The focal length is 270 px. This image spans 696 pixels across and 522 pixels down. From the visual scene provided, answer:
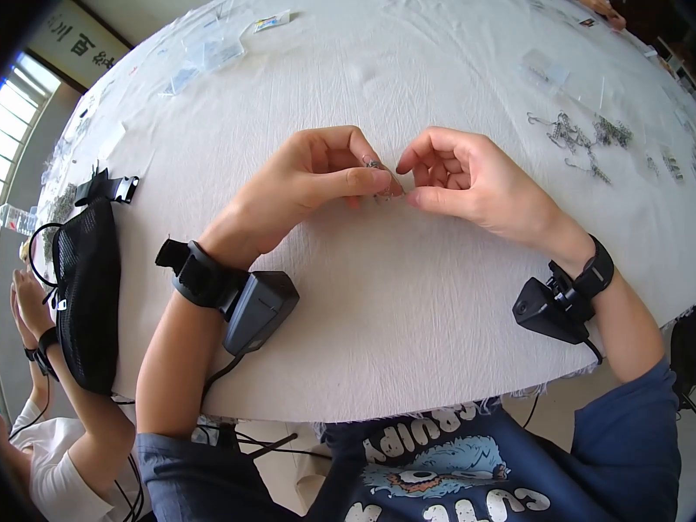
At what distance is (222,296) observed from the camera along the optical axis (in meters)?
0.176

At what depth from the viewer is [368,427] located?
0.340 meters

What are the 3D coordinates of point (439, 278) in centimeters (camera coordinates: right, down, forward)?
(7.0, 1.3, 19.8)

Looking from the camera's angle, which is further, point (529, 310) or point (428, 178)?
point (428, 178)

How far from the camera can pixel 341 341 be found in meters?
0.200

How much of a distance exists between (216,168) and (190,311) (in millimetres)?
162

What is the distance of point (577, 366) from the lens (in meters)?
0.162

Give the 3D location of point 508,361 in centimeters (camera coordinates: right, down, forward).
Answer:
(12.8, 8.0, 17.7)

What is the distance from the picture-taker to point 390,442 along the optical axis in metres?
0.307

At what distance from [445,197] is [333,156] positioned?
0.288 ft

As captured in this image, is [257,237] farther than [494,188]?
Yes

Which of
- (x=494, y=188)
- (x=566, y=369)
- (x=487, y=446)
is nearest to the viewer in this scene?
(x=494, y=188)

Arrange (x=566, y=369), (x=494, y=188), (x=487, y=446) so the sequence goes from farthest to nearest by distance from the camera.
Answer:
(x=487, y=446), (x=566, y=369), (x=494, y=188)

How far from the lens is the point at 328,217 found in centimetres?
21.9

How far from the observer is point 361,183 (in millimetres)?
162

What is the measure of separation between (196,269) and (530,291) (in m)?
0.230

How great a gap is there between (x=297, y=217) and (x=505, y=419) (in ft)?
1.029

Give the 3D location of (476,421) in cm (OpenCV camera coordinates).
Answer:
(16.8, 21.5, 27.9)

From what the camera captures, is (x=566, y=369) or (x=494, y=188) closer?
(x=494, y=188)

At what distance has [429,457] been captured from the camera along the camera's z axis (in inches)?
10.73

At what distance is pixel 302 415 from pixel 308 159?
0.196 meters

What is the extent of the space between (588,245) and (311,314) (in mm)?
212

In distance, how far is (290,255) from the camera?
218mm
